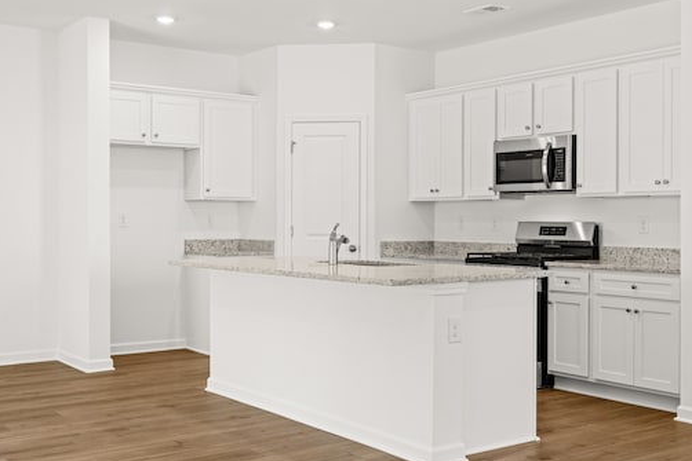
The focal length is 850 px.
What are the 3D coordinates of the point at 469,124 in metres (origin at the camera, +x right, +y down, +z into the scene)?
(1.02, -0.88, 7.05)

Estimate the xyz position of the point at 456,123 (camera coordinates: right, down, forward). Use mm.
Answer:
(933, -904, 7160)

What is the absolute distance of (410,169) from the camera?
25.1 ft

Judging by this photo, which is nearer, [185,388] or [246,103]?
[185,388]

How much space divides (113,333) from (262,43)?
9.50 ft

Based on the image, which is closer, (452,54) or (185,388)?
(185,388)

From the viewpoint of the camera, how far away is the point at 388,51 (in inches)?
298

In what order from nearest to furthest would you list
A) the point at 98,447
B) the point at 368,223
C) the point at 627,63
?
the point at 98,447, the point at 627,63, the point at 368,223

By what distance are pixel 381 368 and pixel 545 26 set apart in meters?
3.64

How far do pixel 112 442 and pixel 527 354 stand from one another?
2.24 m

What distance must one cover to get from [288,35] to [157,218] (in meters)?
2.05

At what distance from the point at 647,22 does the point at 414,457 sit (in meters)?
3.74

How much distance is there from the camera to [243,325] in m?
5.59

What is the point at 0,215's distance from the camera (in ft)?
22.7

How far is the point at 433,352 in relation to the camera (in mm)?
4049

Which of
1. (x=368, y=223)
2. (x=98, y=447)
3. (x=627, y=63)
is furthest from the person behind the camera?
(x=368, y=223)

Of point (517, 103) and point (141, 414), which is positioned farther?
point (517, 103)

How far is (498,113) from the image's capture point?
22.3 ft

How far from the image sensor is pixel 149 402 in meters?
5.52

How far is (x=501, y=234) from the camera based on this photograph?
722 cm

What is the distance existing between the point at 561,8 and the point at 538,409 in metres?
2.90

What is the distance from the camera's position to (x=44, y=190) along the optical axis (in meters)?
7.11

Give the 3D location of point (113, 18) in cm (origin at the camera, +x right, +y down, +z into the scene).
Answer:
(-181, -165, 665)
